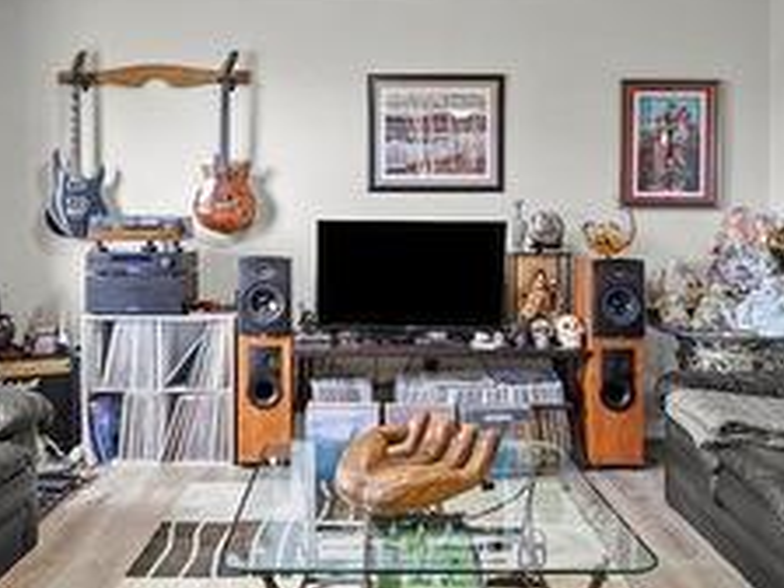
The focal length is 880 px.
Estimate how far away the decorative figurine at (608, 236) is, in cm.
439.5
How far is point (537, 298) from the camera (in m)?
4.305
